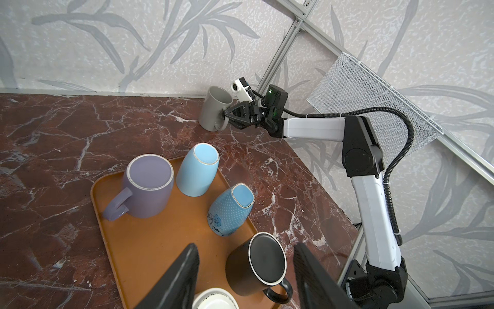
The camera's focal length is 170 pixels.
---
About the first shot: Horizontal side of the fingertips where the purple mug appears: left
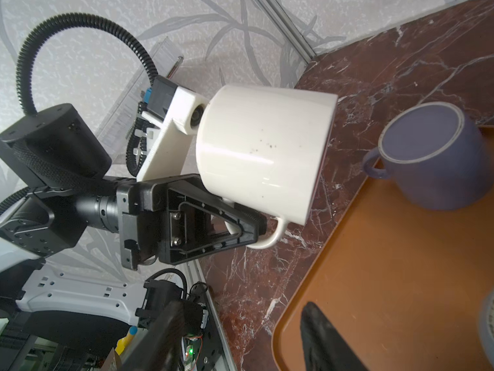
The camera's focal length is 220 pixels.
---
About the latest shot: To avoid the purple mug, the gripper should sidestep left.
